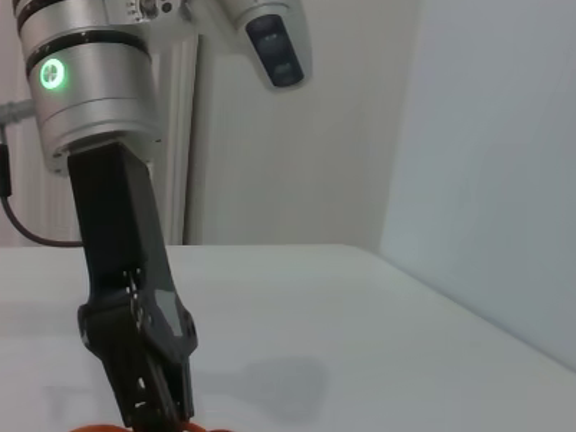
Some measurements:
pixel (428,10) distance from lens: 83 cm
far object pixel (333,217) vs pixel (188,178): pixel (188,178)
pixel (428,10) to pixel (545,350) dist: 34 cm
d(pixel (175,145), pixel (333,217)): 68 cm
